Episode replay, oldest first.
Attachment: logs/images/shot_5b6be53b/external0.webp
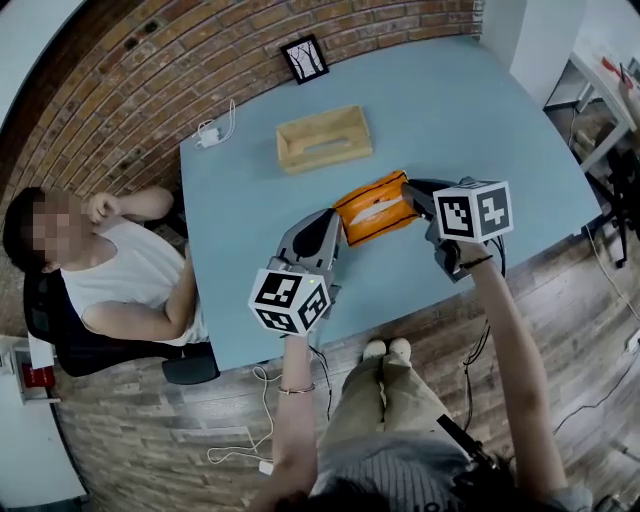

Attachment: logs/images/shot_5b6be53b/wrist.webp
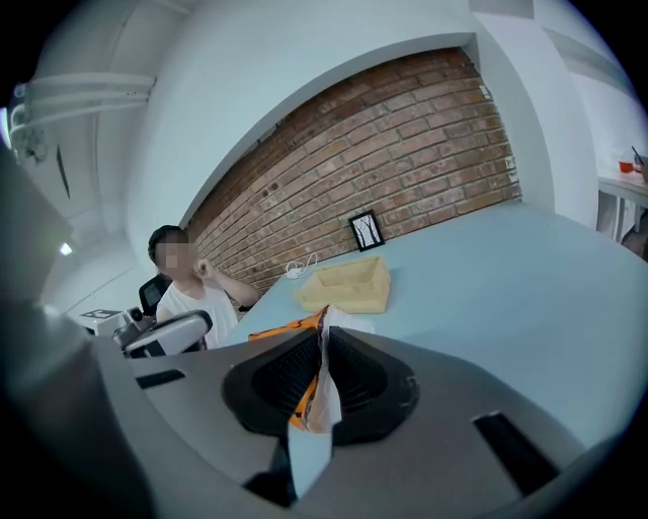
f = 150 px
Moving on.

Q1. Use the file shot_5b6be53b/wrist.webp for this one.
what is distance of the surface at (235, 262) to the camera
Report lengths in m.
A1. 1.037 metres

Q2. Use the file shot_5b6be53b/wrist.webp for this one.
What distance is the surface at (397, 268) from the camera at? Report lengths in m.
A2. 0.421 metres

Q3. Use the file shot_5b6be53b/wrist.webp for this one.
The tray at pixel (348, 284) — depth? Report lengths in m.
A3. 0.306 metres

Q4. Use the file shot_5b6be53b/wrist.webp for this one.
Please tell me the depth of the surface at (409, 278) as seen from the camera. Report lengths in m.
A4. 0.355 metres

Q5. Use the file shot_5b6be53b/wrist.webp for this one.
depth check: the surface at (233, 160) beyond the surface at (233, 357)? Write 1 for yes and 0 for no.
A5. 1

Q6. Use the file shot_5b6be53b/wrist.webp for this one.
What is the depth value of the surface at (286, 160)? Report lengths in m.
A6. 0.624 metres

